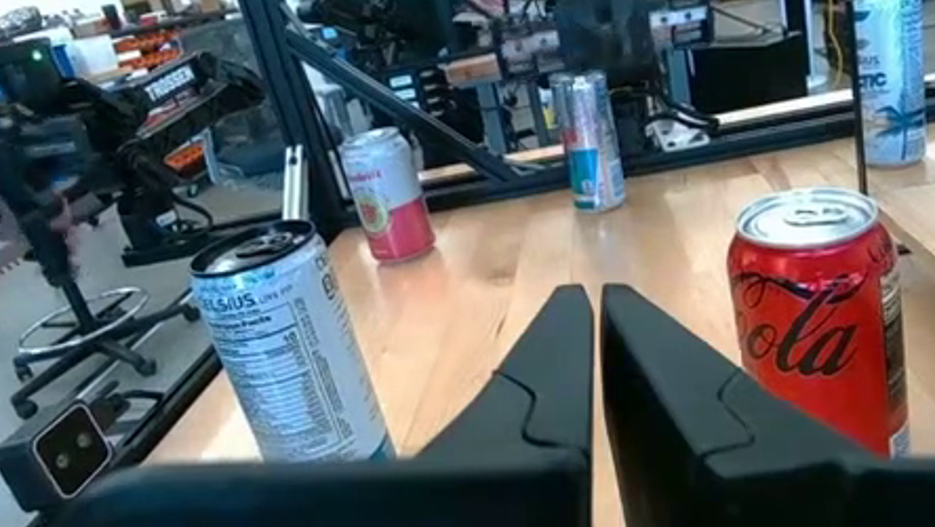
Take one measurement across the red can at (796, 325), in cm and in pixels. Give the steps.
Physical span ≈ 6.1 cm
Opposite edges: (738, 330), (901, 318)
Span in pixels = sqrt((901 - 738)^2 + (330 - 318)^2) = 163 px
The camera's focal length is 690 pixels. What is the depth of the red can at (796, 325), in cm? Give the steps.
Depth = focal length * physical span / span in pixels = 690 * 6.1 / 163 = 25.8 cm
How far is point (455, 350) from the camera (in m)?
0.483
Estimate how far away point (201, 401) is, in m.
0.502
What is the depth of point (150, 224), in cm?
92.2
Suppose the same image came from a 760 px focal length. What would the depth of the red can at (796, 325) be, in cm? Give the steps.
Depth = focal length * physical span / span in pixels = 760 * 6.1 / 163 = 28.4 cm
